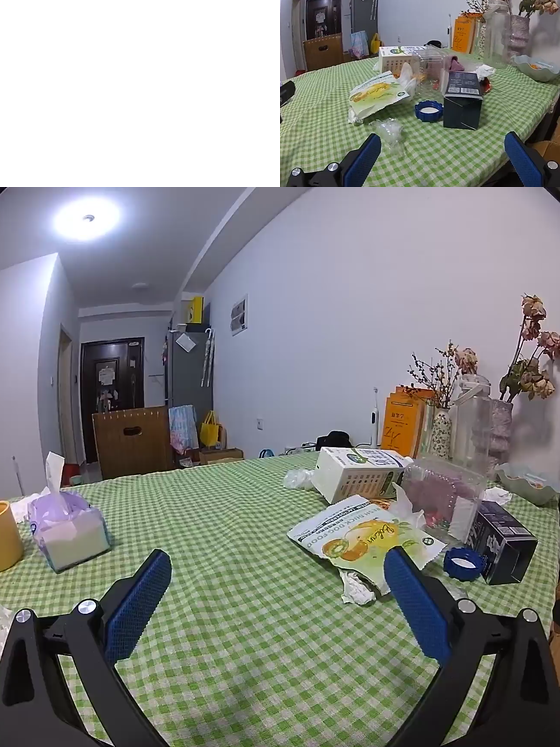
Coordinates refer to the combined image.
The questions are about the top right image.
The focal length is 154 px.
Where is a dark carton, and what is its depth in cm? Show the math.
Location: (463, 104)
Endpoints: (443, 98), (481, 102)
Span in pixels = sqrt((481 - 443)^2 + (102 - 98)^2) = 38 px
True span ≈ 5.9 cm
Depth = focal length * true span / span in pixels = 154 * 5.9 / 38 = 23.9 cm
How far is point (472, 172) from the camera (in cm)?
17.1
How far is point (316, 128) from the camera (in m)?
0.220
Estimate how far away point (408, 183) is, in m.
0.153
